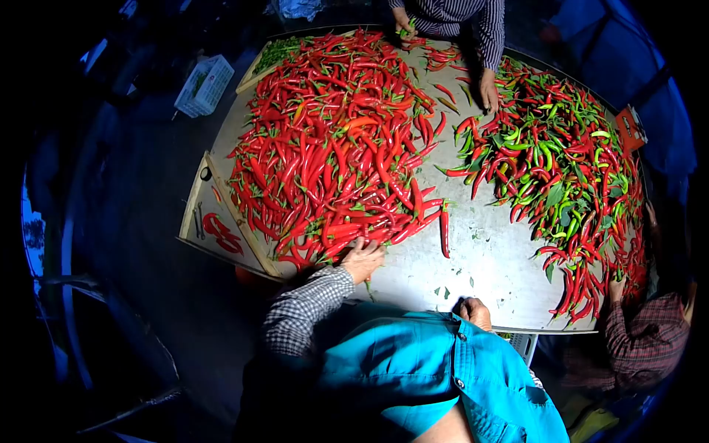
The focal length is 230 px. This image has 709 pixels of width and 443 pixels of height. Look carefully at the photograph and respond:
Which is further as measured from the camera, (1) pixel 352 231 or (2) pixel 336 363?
(1) pixel 352 231

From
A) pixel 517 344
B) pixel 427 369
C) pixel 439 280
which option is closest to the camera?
pixel 427 369

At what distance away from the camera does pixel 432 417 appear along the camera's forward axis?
13.3 centimetres

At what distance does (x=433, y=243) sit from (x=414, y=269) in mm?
91

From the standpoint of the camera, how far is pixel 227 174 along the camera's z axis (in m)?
0.76

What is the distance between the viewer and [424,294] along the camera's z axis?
58.9 centimetres

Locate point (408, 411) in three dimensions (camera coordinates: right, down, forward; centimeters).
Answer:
(4.2, 15.2, 13.4)

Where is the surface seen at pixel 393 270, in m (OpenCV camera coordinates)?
(0.104, 0.129, 0.619)

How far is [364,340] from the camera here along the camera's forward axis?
0.27 meters

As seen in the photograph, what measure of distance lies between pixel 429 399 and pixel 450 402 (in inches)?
0.93

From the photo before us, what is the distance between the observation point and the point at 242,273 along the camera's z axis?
3.287ft

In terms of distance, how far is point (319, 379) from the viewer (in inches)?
7.85

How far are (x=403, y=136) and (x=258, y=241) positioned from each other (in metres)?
0.57

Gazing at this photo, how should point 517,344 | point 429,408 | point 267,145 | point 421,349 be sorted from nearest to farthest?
1. point 429,408
2. point 421,349
3. point 267,145
4. point 517,344

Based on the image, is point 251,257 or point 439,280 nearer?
point 439,280

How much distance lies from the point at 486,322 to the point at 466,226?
0.913ft

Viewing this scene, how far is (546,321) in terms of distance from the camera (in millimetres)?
478

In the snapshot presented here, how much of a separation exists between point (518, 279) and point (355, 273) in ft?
1.61

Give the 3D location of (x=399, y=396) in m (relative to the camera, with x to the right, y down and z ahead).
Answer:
(0.040, 0.162, 0.166)

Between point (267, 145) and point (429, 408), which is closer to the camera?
point (429, 408)

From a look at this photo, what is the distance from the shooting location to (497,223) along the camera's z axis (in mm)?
587

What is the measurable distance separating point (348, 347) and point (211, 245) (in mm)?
715

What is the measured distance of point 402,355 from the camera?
0.723 ft
